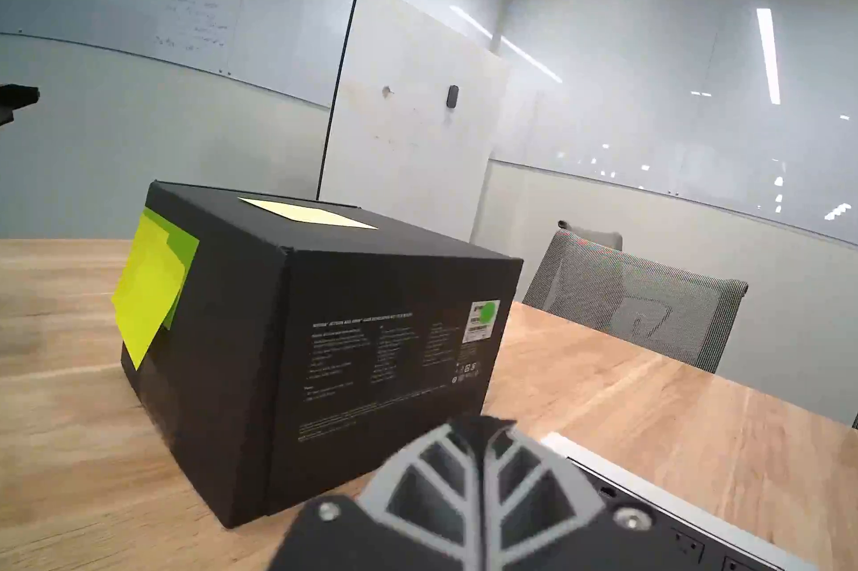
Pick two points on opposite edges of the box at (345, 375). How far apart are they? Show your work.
True size: about 25.6 cm
Opposite edges: (150, 344), (483, 397)
Size in pixels = sqrt((483 - 150)^2 + (397 - 344)^2) = 337 px
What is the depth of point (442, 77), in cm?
233.9
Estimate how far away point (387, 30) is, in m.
1.976
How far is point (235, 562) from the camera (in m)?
0.193
